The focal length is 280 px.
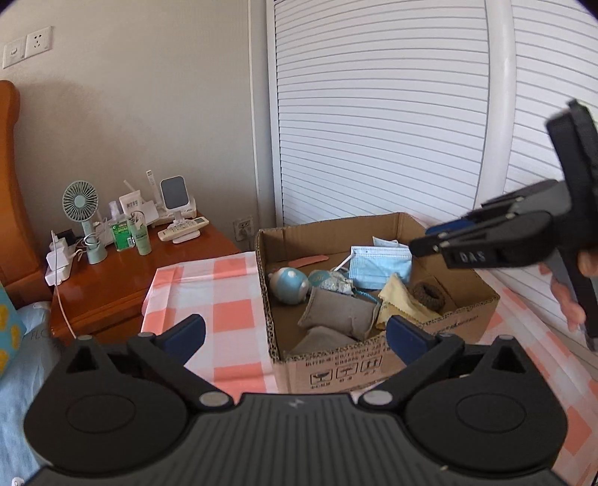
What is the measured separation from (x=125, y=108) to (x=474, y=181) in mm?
937

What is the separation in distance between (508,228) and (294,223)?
93.2 cm

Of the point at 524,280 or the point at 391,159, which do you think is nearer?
the point at 524,280

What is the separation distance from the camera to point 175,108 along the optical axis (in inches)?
29.40

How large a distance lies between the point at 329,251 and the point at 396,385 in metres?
0.403

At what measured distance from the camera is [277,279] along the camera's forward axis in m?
0.341

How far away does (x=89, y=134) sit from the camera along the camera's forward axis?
0.607 m

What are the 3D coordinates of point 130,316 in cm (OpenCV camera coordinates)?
(-34.0, 13.3, 49.0)

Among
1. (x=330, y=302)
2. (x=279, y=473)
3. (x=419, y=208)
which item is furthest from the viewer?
(x=419, y=208)

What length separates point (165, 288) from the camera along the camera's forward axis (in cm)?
41.5

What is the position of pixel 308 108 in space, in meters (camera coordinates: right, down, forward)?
(0.036, -0.434, 0.774)

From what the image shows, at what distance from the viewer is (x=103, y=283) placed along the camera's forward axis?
518 millimetres

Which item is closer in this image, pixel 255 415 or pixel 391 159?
pixel 255 415

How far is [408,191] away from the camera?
605 millimetres

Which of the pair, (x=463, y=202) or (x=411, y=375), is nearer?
(x=411, y=375)

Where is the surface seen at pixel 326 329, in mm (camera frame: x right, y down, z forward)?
(32, 83, 288)

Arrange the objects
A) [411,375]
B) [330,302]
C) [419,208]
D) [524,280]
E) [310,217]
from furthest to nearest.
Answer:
[310,217] > [419,208] > [524,280] > [330,302] > [411,375]

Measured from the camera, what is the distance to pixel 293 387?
0.763ft

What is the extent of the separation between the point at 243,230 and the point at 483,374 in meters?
1.081

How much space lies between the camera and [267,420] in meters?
0.052

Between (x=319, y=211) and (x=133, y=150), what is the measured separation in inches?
25.22

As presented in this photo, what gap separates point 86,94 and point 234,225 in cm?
74.6

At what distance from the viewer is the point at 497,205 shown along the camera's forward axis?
0.198 meters
